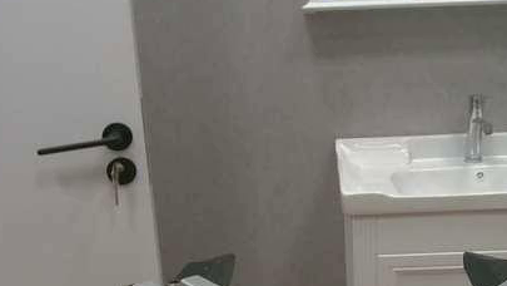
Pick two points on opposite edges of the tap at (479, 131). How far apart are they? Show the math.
Actual size ≈ 19.1 cm
Edge pixels: (476, 162), (483, 96)
Apparent size = √((483 - 476)² + (162 - 96)²) = 66 px
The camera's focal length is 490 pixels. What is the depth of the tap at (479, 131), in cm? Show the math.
Depth = focal length × actual size / apparent size = 490 × 19.1 / 66 = 141.8 cm
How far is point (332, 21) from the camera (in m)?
1.407
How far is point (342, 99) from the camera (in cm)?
145.3
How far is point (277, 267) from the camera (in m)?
1.560
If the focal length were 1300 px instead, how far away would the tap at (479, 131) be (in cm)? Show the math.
Depth = focal length × actual size / apparent size = 1300 × 19.1 / 66 = 376.2 cm
